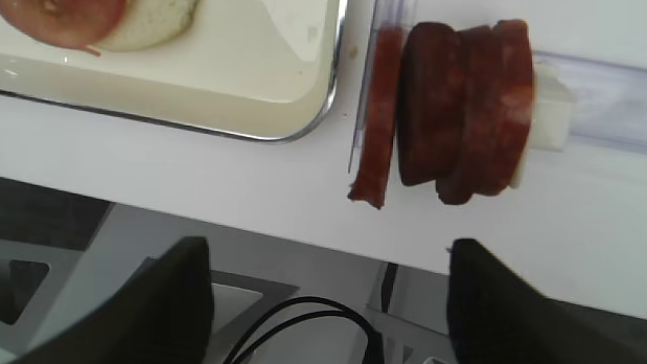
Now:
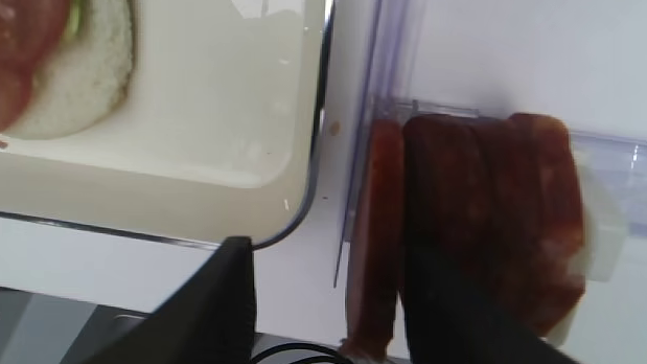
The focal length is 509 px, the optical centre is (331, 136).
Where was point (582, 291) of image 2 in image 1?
[530, 130]
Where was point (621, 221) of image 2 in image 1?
[570, 99]
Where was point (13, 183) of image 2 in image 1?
[99, 91]
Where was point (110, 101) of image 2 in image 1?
[181, 20]
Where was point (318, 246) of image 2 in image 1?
[337, 157]
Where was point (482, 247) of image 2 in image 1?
[458, 106]
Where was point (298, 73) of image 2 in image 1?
[326, 4]
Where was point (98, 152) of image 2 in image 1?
[166, 70]
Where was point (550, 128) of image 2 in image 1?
[515, 23]
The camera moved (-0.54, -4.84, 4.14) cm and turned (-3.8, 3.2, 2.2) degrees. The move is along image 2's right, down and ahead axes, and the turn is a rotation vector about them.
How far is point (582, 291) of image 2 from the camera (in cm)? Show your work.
In image 1: (530, 130)
Lens distortion: small
Without the rotation = (530, 130) rotated by (3.8, -3.2, -2.2) degrees = (498, 90)
Disparity in y = 90 - 291 = -201 px
Pixels from centre = 90 - 136 = -46 px
Depth = (focal length * move down - pixels from centre * move ahead) / disparity = (509 * (-4.84) - (-46) * 4.14) / (-201) = (-2463.56 - (-190.44)) / (-201) = -2273.12 / (-201) = 11.3 cm
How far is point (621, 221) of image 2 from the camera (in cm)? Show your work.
In image 1: (570, 99)
Lens distortion: small
Without the rotation = (570, 99) rotated by (3.8, -3.2, -2.2) degrees = (536, 58)
Disparity in y = 58 - 221 = -163 px
Pixels from centre = 58 - 136 = -78 px
Depth = (focal length * move down - pixels from centre * move ahead) / disparity = (509 * (-4.84) - (-78) * 4.14) / (-163) = (-2463.56 - (-322.92)) / (-163) = -2140.64 / (-163) = 13.1 cm
